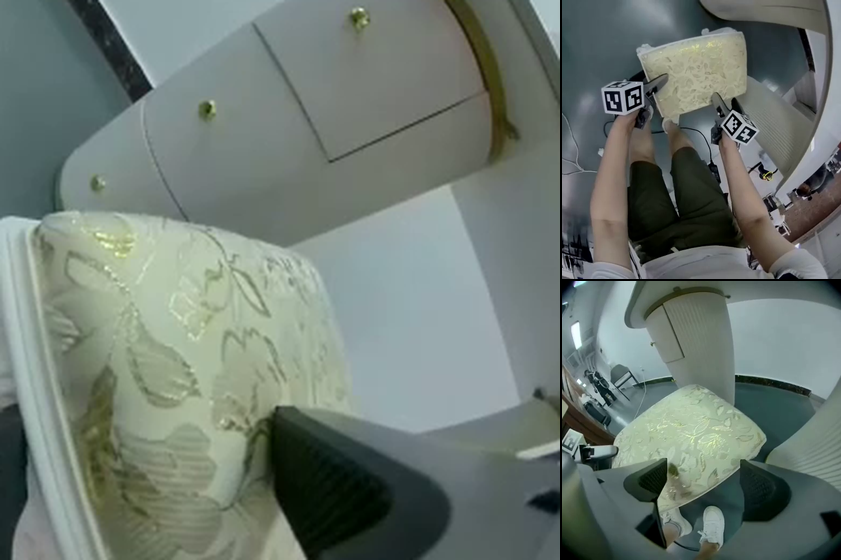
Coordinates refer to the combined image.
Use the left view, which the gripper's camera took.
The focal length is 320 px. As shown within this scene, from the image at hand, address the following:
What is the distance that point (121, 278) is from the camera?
0.239ft

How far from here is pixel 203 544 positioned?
75 mm

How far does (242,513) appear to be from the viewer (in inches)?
3.36

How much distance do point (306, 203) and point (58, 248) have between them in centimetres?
40.9

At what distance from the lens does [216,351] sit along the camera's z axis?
91mm

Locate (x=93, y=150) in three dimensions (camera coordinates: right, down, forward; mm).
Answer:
(-283, -210, 424)

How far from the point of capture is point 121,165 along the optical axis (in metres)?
0.415

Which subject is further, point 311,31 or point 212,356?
point 311,31

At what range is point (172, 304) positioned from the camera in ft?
0.272

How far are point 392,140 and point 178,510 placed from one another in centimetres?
42.4

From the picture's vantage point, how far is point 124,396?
0.219ft

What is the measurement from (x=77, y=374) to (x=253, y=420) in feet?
0.175

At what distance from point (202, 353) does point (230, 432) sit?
0.077ft

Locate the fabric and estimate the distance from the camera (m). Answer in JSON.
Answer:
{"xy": [150, 332], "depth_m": 0.074}

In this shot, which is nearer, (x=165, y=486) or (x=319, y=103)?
(x=165, y=486)

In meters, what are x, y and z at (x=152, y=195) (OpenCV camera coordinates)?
(-0.175, -0.122, 0.424)

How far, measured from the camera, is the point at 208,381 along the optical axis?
0.277 ft
